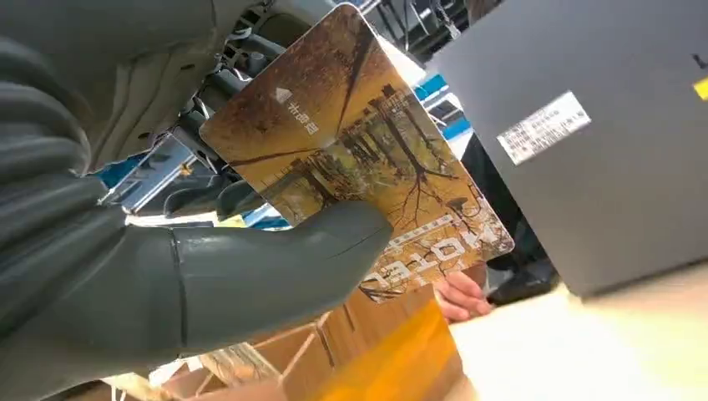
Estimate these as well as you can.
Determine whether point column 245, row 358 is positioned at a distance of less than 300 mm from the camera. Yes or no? yes
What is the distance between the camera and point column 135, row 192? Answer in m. about 3.885 m
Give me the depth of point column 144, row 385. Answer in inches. about 9.0 in
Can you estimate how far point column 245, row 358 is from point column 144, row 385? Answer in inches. about 3.7 in
